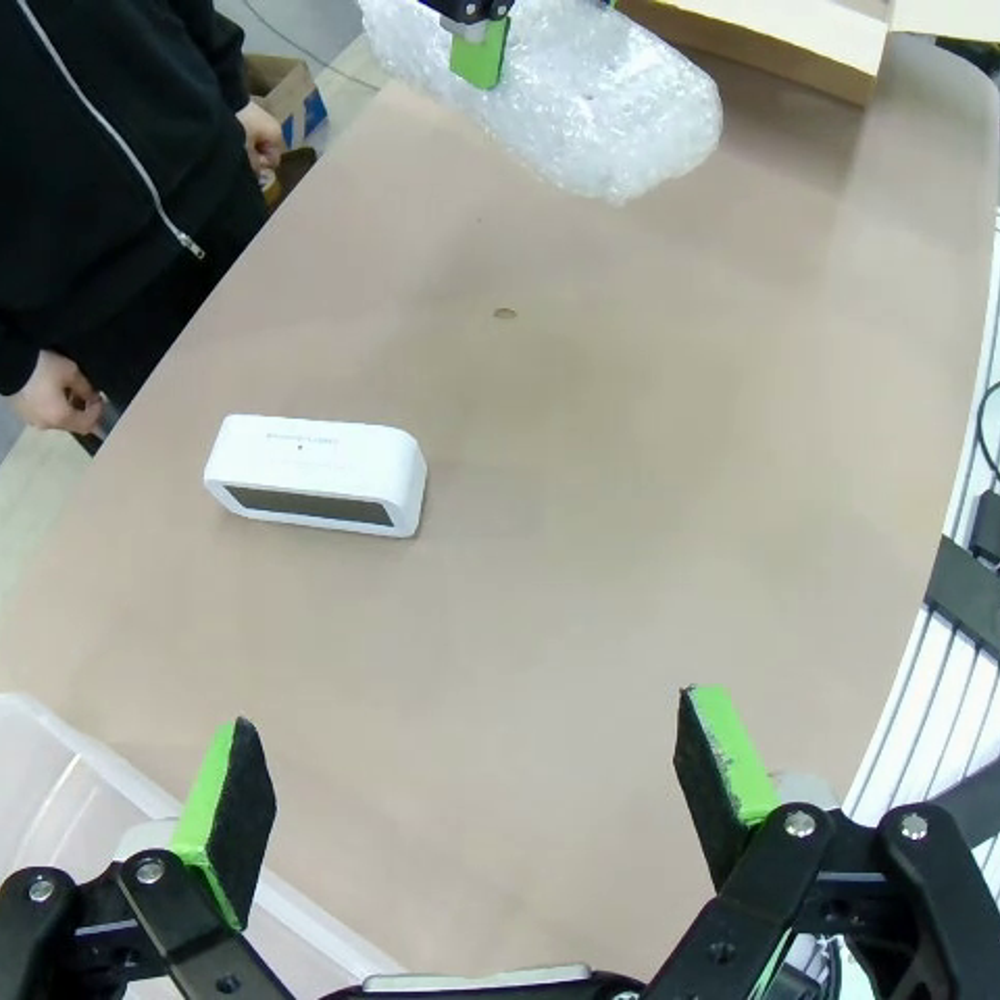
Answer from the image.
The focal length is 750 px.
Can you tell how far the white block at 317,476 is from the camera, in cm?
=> 45.0 centimeters.
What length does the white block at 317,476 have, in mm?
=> 140 millimeters.
